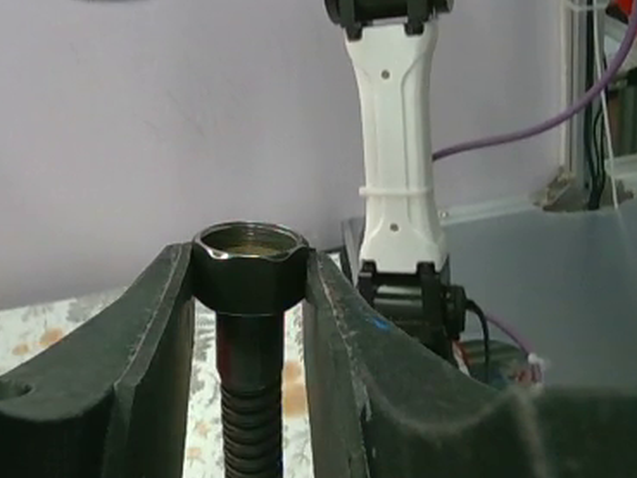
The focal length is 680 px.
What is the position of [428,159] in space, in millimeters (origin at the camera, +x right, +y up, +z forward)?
(84, 62, 526)

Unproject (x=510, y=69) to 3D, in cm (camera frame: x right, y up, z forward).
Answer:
(22.3, 19.9, 80.0)

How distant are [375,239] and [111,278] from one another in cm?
48.0

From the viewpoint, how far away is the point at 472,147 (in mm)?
832

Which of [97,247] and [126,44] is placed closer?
[126,44]

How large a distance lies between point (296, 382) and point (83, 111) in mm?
399

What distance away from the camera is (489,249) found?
2.668 ft

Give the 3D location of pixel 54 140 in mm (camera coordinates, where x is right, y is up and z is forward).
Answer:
(-321, 119, 792)

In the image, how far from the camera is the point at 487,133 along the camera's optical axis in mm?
845

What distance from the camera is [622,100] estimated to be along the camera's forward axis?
108.9 cm

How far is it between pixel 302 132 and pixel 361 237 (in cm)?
15.6

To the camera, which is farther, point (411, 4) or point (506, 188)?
point (506, 188)

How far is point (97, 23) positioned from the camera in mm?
721

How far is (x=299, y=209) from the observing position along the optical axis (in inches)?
34.32

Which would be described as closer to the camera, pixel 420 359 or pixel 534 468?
pixel 534 468

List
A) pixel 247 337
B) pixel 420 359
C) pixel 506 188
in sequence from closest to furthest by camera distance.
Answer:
pixel 420 359 → pixel 247 337 → pixel 506 188

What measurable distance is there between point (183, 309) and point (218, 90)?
0.69 m

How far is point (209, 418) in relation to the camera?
661 millimetres

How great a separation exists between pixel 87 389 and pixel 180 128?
2.474 ft

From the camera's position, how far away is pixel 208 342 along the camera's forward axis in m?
0.75

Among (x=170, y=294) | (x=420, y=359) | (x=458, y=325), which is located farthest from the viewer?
(x=458, y=325)

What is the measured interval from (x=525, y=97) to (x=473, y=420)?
0.83 m

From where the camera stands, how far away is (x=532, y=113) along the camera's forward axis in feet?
2.73
